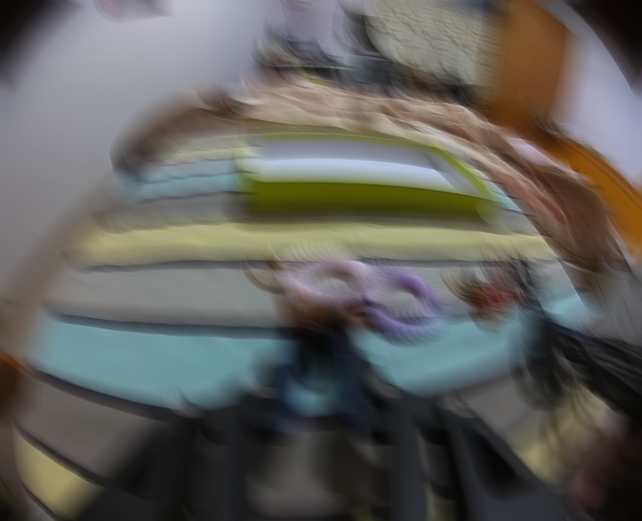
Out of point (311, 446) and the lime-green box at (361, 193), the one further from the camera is the lime-green box at (361, 193).
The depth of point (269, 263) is 16.3 centimeters.
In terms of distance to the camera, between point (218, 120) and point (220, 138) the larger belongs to point (218, 120).
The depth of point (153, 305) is 13.0 centimeters.
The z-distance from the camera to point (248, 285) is 15.0 centimeters.
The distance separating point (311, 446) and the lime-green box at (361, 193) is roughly 18.8 centimeters.
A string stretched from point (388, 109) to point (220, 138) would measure 85.2 centimeters.
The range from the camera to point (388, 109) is 85.1 centimeters.
